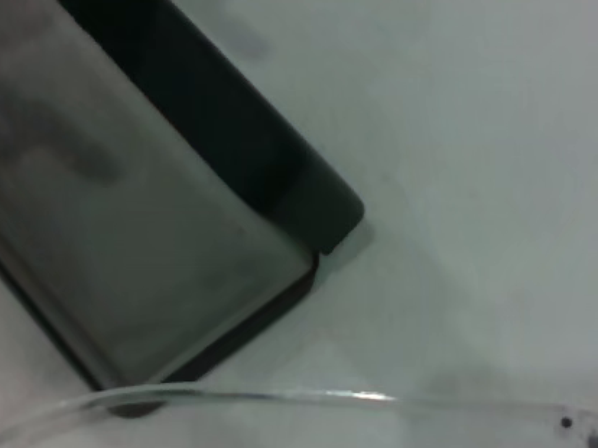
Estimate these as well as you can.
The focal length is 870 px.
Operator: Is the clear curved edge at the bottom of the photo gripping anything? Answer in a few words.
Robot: Nothing that can be seen
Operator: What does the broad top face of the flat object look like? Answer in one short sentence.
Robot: It is smooth and grey, with a darker smudgy patch towards the upper left.
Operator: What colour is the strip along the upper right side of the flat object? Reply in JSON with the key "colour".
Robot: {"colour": "black"}
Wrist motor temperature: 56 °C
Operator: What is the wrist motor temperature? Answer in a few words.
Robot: 56 °C
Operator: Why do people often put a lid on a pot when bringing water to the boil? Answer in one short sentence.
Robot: The lid keeps heat in, so the water boils sooner.
Operator: For my depth test, please say which of pixel (565, 164) and pixel (192, 333) is the farther object.
Robot: Pixel (565, 164).
Operator: In this picture, how far from the camera is the case at (94, 214), in centimeters?
Robot: 25.9 centimeters.
Operator: Tell me the depth offset from pixel (150, 304) to pixel (350, 12). I need it in centimeters.
Robot: 6.1 centimeters.
